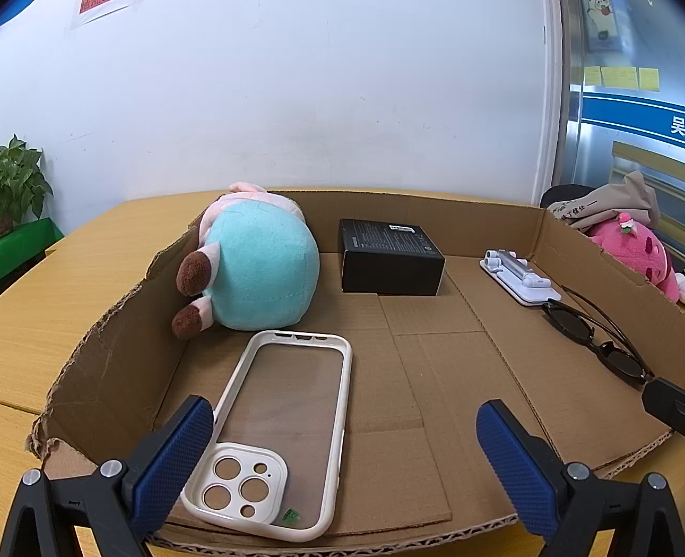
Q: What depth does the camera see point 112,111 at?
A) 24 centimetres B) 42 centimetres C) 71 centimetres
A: C
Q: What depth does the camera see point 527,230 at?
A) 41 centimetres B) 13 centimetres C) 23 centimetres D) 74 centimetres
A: A
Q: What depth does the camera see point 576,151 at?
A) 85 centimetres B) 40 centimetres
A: A
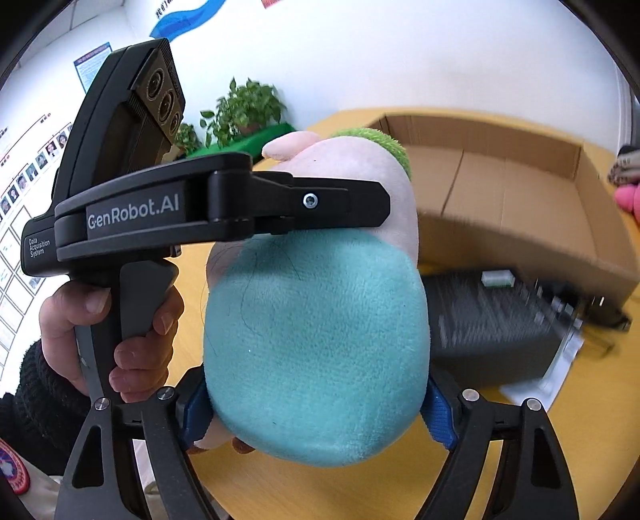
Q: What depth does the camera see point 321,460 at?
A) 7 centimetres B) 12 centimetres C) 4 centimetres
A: A
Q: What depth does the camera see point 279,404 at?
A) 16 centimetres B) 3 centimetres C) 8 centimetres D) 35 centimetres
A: C
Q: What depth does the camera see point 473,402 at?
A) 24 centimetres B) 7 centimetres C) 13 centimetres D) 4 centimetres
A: B
